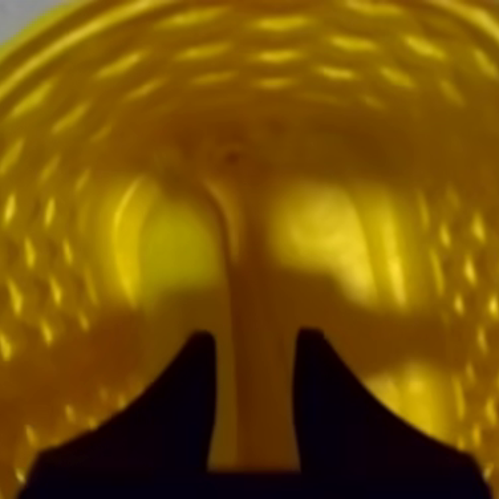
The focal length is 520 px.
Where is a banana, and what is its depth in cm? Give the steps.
Location: (182, 255)
Edge pixels: (141, 330), (232, 325)
Apparent size = √((232 − 141)² + (330 − 325)²) = 91 px
True size ≈ 4.0 cm
Depth = focal length × true size / apparent size = 520 × 4.0 / 91 = 22.9 cm
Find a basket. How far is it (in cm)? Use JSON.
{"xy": [0, 199], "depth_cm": 15.2}
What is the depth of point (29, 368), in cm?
15.9
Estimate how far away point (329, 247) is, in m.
0.218
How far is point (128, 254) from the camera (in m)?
0.218
